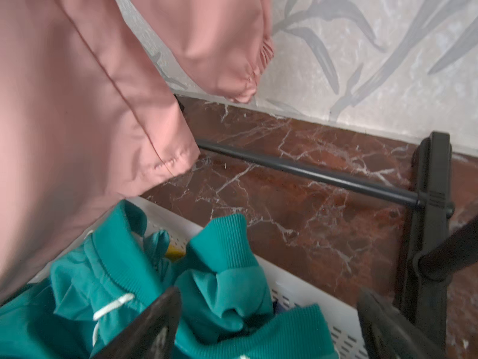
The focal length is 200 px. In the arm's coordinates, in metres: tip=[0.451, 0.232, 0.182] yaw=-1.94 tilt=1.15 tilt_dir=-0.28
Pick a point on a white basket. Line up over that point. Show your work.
White basket: at (312, 298)
Where the gripper would land: (284, 312)
Error right in the image ≈ 0.020 m
Error up in the image ≈ 0.009 m
Image right, in the arm's axes = (cos(yaw), sin(yaw)) = (cos(-1.94), sin(-1.94)) = (-0.361, -0.933)
Image up, in the arm's axes = (-sin(yaw), cos(yaw)) = (0.933, -0.361)
Move = error right × image right + error up × image up = 0.020 × (-0.361, -0.933) + 0.009 × (0.933, -0.361) = (0.001, -0.022) m
New position = tip + move = (0.451, 0.232) + (0.001, -0.022) = (0.452, 0.210) m
Distance to move = √(0.001² + (-0.022)²) = 0.022 m
Lined up to begin with (within 0.02 m)? 0.022 ≥ 0.02, so no
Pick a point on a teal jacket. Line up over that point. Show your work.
Teal jacket: at (204, 279)
Where the gripper would land: (284, 312)
Error right in the image ≈ -0.057 m
Error up in the image ≈ 0.019 m
Image right, in the arm's axes = (cos(yaw), sin(yaw)) = (cos(-1.94), sin(-1.94)) = (-0.361, -0.933)
Image up, in the arm's axes = (-sin(yaw), cos(yaw)) = (0.933, -0.361)
Move = error right × image right + error up × image up = -0.057 × (-0.361, -0.933) + 0.019 × (0.933, -0.361) = (0.038, 0.046) m
New position = tip + move = (0.451, 0.232) + (0.038, 0.046) = (0.489, 0.278) m
Distance to move = √(0.038² + 0.046²) = 0.060 m
Lined up to begin with (within 0.02 m)? 0.060 ≥ 0.02, so no
